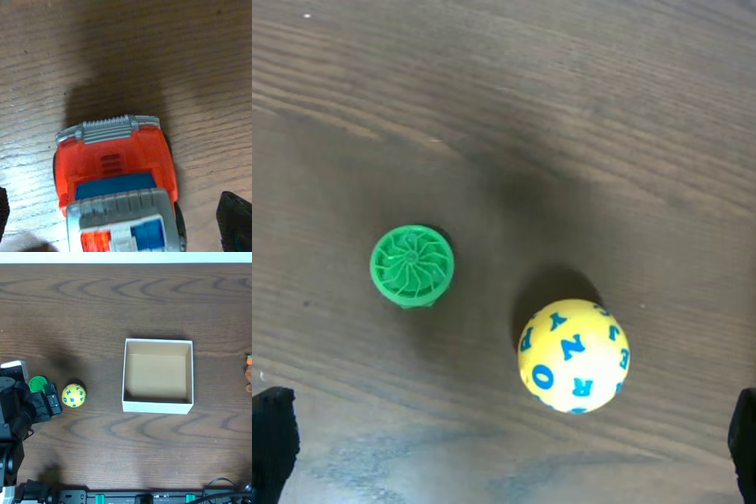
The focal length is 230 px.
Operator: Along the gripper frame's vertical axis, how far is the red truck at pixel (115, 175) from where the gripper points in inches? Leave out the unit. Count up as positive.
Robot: 0.4
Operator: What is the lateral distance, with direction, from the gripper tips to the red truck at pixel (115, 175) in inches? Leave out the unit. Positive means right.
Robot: 0.1
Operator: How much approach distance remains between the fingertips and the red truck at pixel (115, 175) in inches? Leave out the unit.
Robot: 0.3
